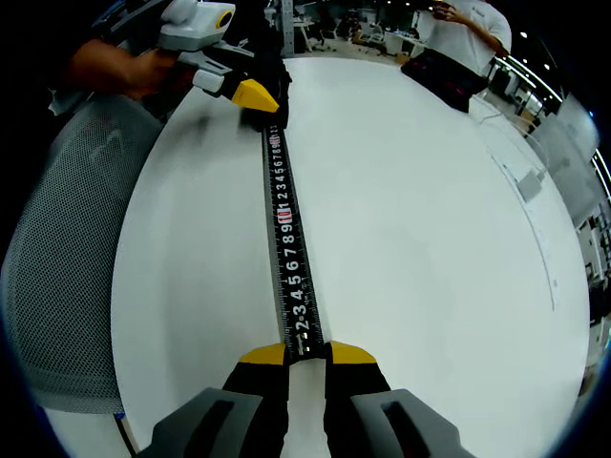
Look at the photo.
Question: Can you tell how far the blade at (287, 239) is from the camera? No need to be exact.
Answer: 138 millimetres

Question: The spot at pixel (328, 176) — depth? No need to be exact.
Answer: 183 millimetres

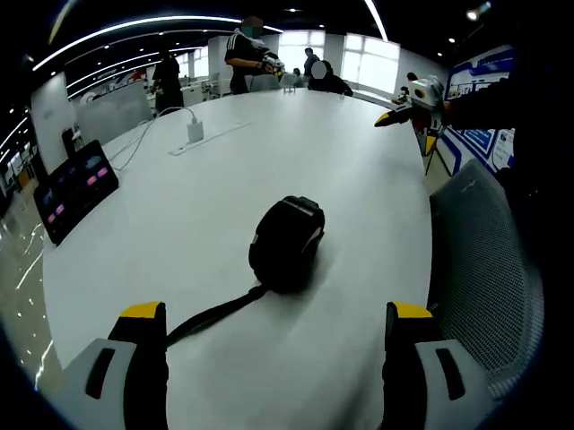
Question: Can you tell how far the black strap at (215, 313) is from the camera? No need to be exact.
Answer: 159 millimetres

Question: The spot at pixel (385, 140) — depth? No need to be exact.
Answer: 602 millimetres

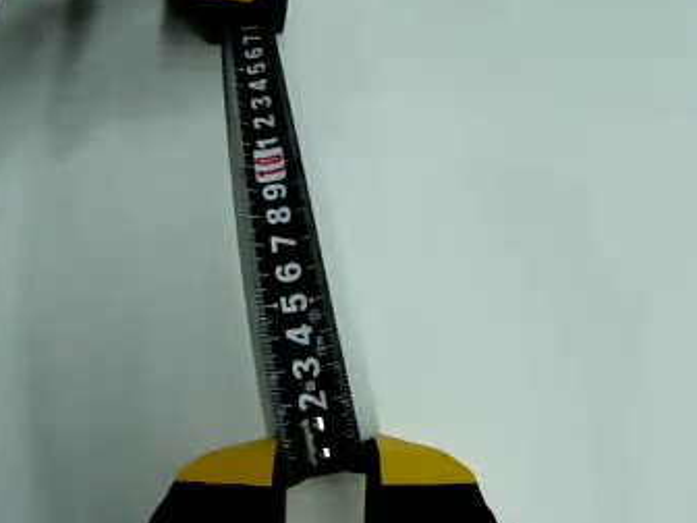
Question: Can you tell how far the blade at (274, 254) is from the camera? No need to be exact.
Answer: 130 millimetres

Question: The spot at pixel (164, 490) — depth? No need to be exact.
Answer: 125 millimetres

